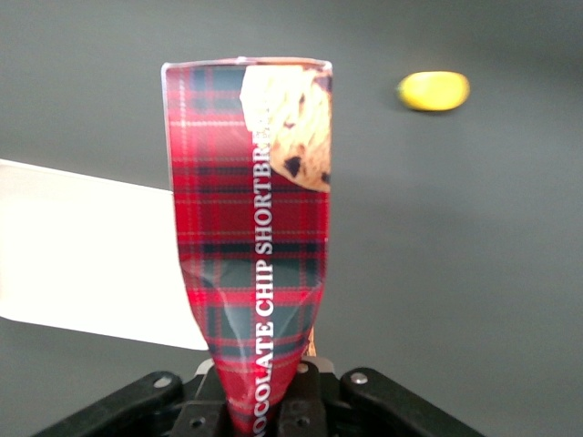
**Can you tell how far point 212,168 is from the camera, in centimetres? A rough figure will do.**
about 8 centimetres

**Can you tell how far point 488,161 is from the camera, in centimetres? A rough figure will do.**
about 50 centimetres

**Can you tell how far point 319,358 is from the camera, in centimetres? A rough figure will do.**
about 13 centimetres

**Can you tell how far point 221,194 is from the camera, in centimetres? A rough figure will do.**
about 8 centimetres

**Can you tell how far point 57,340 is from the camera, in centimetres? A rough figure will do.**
about 59 centimetres

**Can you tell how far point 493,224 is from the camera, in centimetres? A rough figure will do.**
about 52 centimetres

